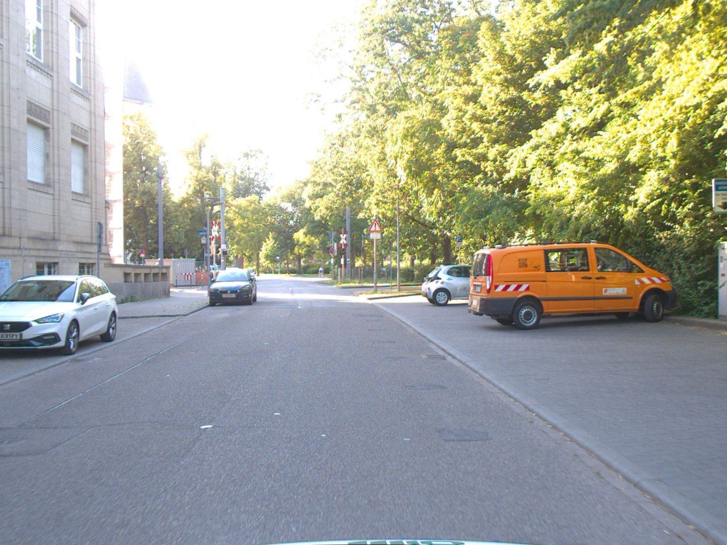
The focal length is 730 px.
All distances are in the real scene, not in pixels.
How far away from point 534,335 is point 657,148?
4928 mm

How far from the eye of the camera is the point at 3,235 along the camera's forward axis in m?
20.5

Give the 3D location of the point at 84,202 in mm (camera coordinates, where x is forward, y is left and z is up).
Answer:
(26809, 10179, 2428)

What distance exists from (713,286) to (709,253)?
82 centimetres

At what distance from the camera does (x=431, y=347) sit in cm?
1493

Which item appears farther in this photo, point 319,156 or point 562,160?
point 319,156

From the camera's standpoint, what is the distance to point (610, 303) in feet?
58.3

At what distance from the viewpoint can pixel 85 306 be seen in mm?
14597

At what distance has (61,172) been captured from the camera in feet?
79.8

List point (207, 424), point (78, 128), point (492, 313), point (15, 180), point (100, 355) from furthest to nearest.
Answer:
point (78, 128) → point (15, 180) → point (492, 313) → point (100, 355) → point (207, 424)

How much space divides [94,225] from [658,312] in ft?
65.5

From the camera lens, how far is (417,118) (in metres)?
32.3

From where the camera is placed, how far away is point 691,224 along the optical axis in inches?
695

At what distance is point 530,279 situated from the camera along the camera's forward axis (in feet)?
57.3

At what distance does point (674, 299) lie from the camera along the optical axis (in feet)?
58.8

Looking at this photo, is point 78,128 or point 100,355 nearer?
point 100,355

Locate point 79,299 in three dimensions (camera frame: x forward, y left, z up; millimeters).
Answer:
(14624, 5641, -503)

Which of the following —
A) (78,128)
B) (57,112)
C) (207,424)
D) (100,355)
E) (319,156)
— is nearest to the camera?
(207,424)

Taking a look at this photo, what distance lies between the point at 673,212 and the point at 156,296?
23631 mm

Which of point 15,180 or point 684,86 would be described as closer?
point 684,86

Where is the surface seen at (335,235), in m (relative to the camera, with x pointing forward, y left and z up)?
(70.66, 2.71, 3.42)

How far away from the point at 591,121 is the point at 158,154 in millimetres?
60561

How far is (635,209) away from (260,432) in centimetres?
1418
